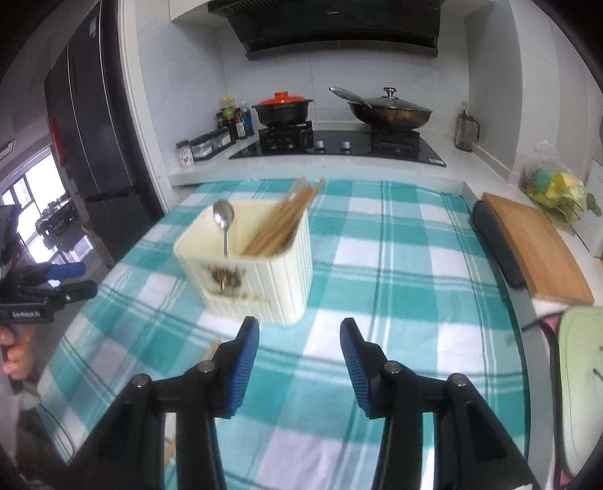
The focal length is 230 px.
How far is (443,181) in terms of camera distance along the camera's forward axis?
1.700 feet

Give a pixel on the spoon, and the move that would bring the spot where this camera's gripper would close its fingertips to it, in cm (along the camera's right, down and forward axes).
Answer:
(224, 221), offset (-11.5, -9.8, 21.7)

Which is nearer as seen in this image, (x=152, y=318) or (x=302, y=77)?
(x=152, y=318)

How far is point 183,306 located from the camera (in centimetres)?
35.3

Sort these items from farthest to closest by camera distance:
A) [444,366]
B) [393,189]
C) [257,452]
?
[393,189] → [444,366] → [257,452]

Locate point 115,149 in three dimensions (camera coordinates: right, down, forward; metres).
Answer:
(-0.774, -0.475, 0.670)

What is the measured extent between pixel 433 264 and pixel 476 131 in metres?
0.815

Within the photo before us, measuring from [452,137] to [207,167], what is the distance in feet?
3.710

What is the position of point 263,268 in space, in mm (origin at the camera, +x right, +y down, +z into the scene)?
(-35, 8, 237)

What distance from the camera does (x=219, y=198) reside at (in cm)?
64.4

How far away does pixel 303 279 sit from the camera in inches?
11.82

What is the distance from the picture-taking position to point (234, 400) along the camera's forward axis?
69mm

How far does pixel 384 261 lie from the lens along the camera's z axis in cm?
38.0

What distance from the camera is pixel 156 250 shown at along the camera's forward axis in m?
0.490

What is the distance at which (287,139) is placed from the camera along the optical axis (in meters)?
0.810

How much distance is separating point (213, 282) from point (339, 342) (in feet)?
0.578

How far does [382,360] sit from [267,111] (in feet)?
2.996

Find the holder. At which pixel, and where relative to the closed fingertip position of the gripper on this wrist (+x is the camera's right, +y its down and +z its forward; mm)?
[264,287], offset (-38, -7, 127)

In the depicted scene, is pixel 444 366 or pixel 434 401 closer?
pixel 434 401
